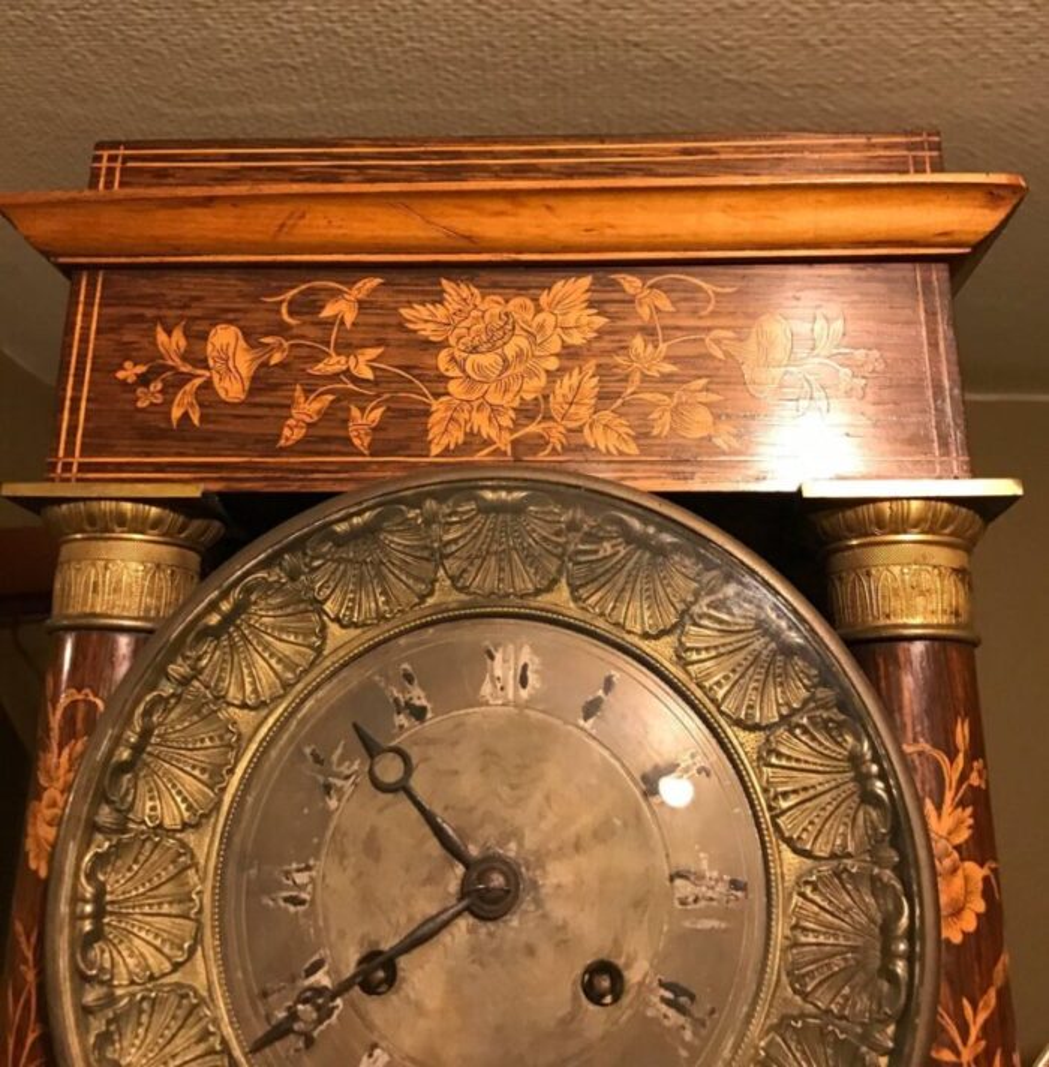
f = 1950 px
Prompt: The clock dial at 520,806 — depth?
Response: Approximately 0.363 metres.

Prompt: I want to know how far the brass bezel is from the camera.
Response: I'd estimate 0.368 metres.

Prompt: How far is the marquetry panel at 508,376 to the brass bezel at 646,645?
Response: My estimate is 0.061 metres.

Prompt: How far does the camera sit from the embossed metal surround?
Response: It's 0.373 metres away.

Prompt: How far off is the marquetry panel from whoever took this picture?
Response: Somewhere near 0.386 metres.

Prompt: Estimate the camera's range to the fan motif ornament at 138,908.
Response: Maybe 0.358 metres.

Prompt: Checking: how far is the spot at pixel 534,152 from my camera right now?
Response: The depth is 0.396 metres.

